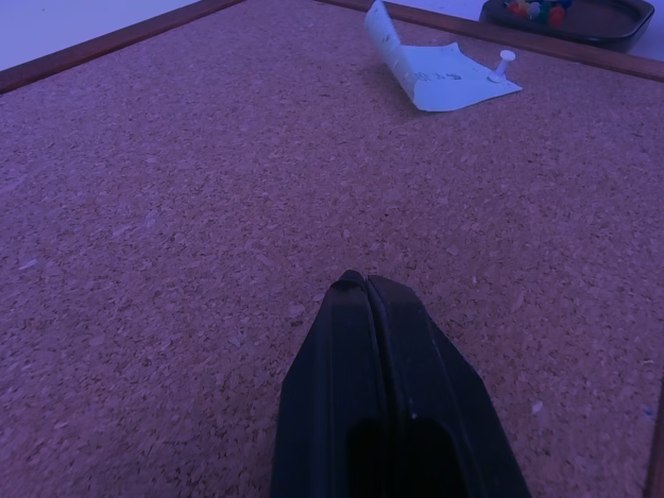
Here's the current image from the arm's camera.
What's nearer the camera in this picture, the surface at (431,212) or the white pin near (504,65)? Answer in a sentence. The surface at (431,212) sits closer.
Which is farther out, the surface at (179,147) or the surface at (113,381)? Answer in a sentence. The more distant is the surface at (179,147).
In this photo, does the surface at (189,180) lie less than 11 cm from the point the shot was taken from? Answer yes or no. no
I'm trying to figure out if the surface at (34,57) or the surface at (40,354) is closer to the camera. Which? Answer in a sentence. Pretty sure it's the surface at (40,354).
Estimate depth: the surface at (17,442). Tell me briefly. Maybe 8.4 cm.
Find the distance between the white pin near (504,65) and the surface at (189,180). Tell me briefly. Roughly 15.2 cm in a straight line.
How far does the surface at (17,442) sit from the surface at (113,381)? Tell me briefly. 2.0 cm or so.
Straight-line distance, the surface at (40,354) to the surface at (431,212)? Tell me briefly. About 11.2 cm, straight-line.
